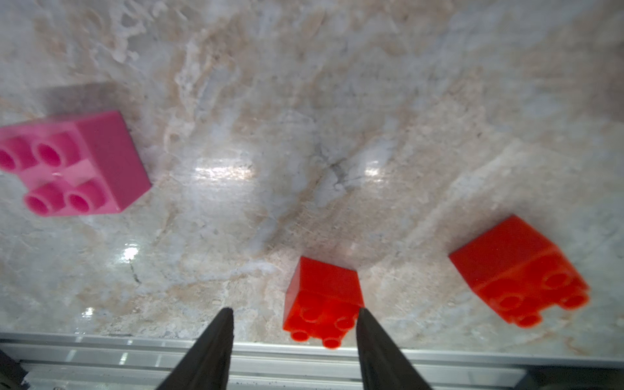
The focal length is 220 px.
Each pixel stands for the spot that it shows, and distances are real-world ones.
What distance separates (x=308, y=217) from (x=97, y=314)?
0.521 ft

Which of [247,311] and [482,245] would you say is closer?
[482,245]

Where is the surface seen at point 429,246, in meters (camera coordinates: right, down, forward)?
(0.062, 0.023, 0.104)

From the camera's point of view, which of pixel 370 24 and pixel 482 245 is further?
pixel 482 245

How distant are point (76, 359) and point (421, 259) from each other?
0.264 meters

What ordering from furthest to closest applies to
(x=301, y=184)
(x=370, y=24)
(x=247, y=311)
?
(x=247, y=311) > (x=301, y=184) > (x=370, y=24)

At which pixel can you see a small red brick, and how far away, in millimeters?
[322,301], 98 millimeters

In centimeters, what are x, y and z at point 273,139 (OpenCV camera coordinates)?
(-1.0, -2.0, 8.4)

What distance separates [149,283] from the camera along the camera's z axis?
0.419ft

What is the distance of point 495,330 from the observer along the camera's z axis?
5.11 inches

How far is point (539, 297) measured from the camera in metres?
0.085

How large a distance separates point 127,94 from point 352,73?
8.1 cm

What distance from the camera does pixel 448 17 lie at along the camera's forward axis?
0.065m

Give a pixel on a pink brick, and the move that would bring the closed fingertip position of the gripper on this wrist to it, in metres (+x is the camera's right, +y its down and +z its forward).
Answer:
(70, 164), offset (-0.074, -0.060, -0.025)

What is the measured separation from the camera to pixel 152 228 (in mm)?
108

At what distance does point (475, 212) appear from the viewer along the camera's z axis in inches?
3.71

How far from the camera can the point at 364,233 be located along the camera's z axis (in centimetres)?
10.3

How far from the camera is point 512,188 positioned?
0.289 feet

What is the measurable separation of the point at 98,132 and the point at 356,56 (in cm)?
8.9
